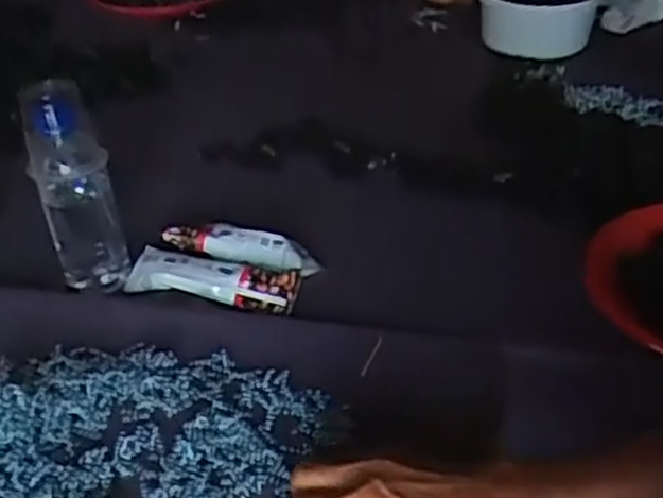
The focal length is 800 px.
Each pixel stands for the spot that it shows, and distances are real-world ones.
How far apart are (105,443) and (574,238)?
0.51m

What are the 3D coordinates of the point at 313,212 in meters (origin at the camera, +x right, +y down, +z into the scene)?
(-0.019, -0.039, 0.872)

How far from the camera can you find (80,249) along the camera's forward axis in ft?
2.42

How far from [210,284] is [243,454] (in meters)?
0.20

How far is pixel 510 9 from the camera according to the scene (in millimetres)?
1054

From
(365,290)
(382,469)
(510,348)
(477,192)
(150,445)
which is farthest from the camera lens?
(365,290)

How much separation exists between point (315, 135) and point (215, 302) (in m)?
0.29

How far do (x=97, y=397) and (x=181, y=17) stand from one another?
0.75 meters

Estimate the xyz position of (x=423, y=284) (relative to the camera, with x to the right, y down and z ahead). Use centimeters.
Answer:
(10.1, 3.8, 87.6)

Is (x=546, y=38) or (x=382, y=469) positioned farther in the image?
(x=546, y=38)

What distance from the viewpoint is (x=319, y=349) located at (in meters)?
0.63

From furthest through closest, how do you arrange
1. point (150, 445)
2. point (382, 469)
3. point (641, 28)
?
point (641, 28) → point (150, 445) → point (382, 469)

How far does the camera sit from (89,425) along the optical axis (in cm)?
56.0

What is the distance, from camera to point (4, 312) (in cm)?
66.8

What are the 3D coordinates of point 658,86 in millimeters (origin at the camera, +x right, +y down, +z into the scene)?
(419, -208, 1029)

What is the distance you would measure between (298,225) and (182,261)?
0.703 ft

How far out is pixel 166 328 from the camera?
0.65 m

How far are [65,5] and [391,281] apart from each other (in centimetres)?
70.7

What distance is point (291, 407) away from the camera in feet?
1.88

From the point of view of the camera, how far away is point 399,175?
0.85 meters

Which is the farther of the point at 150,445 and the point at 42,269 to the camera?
the point at 42,269

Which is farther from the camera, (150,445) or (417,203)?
(417,203)

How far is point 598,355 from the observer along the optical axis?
60.9cm
